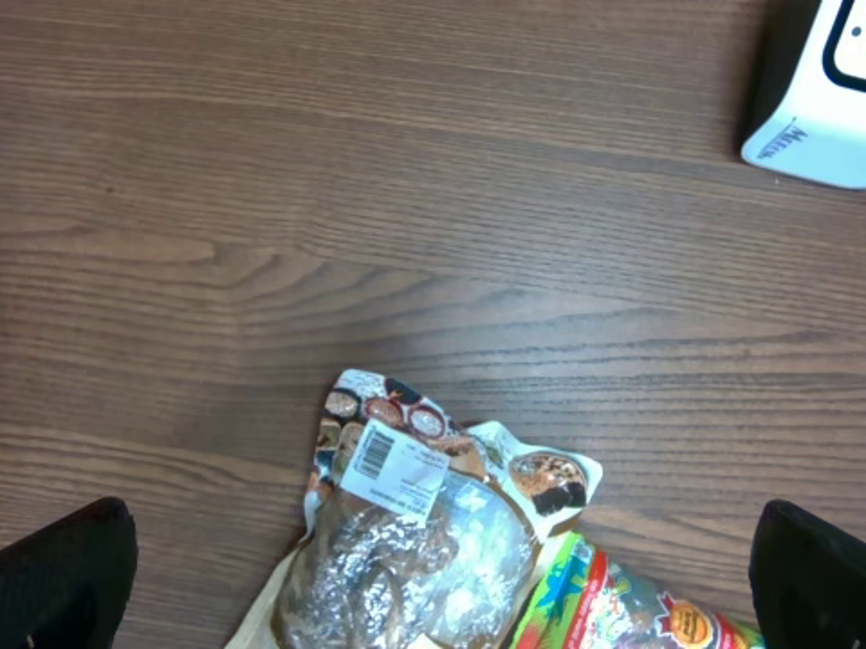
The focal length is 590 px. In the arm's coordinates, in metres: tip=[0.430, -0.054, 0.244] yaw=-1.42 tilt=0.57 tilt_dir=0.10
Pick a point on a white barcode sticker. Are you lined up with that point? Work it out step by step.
White barcode sticker: pixel (394, 475)
Spot straight below the gripper: (421, 434)
Gap right in the image ≈ -0.014 m
Gap up in the image ≈ -0.021 m
Image right, in the arm's axes = (cos(yaw), sin(yaw)) = (cos(-1.42), sin(-1.42)) = (0.150, -0.989)
Image up, in the arm's axes = (-sin(yaw), cos(yaw)) = (0.989, 0.150)
Move = gap right * image right + gap up * image up = -0.014 * (0.150, -0.989) + (-0.021) * (0.989, 0.150) = (-0.023, 0.011) m
Goal = tip + move = (0.430, -0.054) + (-0.023, 0.011) = (0.407, -0.043) m
Distance to move = sqrt((-0.023)^2 + 0.011^2) = 0.025 m
Lined up (within 0.02 m)? 0.025 >= 0.02, so no
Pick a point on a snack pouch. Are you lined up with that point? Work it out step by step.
Snack pouch: pixel (446, 503)
Spot straight below the gripper: (421, 434)
Gap right in the image ≈ 0.013 m
Gap up in the image ≈ -0.035 m
Image right, in the arm's axes = (cos(yaw), sin(yaw)) = (cos(-1.42), sin(-1.42)) = (0.150, -0.989)
Image up, in the arm's axes = (-sin(yaw), cos(yaw)) = (0.989, 0.150)
Move = gap right * image right + gap up * image up = 0.013 * (0.150, -0.989) + (-0.035) * (0.989, 0.150) = (-0.033, -0.018) m
Goal = tip + move = (0.430, -0.054) + (-0.033, -0.018) = (0.397, -0.072) m
Distance to move = sqrt((-0.033)^2 + (-0.018)^2) = 0.038 m
Lined up (within 0.02 m)? 0.038 >= 0.02, so no
